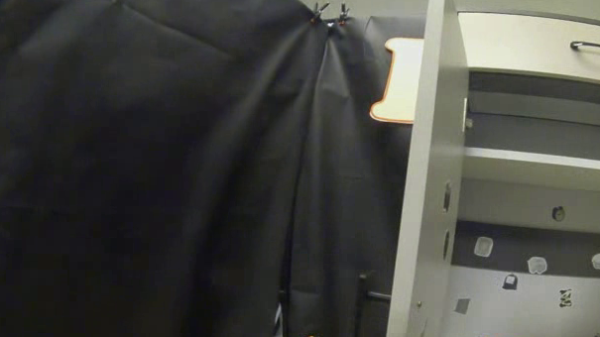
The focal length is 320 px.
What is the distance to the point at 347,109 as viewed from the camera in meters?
0.83

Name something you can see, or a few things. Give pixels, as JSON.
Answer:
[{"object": "cabinet", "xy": [580, 188]}]

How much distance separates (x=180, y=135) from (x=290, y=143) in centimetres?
30.5

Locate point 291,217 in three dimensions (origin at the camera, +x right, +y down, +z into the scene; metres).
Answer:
(-0.024, 0.134, 0.773)

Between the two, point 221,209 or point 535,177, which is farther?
point 221,209

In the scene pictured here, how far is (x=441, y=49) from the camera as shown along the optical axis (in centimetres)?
21.1

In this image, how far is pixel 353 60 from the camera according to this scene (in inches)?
34.40

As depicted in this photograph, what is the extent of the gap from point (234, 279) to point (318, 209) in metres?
0.28

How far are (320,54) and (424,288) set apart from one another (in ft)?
2.78

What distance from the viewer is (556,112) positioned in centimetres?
47.9

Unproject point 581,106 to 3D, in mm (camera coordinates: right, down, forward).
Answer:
(499, -156, 405)

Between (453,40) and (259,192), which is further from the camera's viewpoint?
(259,192)

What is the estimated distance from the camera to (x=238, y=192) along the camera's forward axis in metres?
0.67

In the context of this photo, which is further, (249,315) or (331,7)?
(331,7)

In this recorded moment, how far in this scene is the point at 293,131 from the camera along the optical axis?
78.6 centimetres

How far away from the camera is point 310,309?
73.8 centimetres

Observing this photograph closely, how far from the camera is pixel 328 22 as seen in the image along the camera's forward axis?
98.2 centimetres

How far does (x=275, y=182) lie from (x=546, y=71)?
0.61 m
